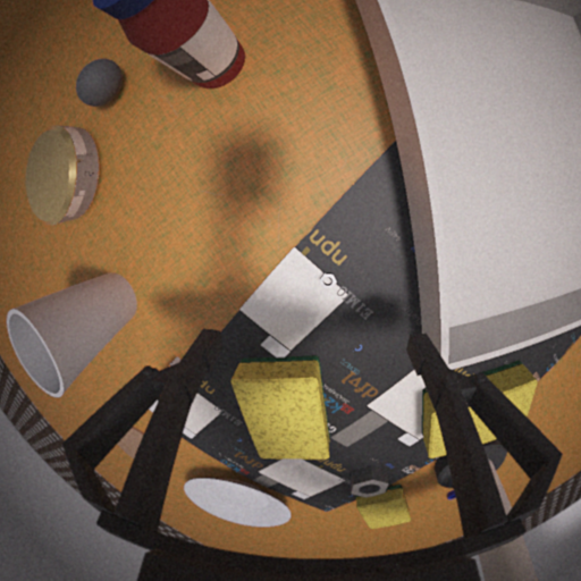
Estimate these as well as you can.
(1) How far do the fingertips need to slide left or right to match up with the bottle? Use centimeters.
Solution: Left by 6.2 cm
(2) How far do the fingertips need to slide left or right to match up with the ball? Use centimeters.
Solution: Left by 15.4 cm
(3) How far do the fingertips need to slide left or right to match up with the sponge at x=284, y=406? Use centimeters.
Solution: Left by 2.3 cm
(4) How far do the fingertips need to slide left or right to match up with the can? Use centimeters.
Solution: Left by 19.5 cm
(5) How far do the fingertips need to slide left or right to match up with the tray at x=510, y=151? Use centimeters.
Solution: Right by 13.8 cm
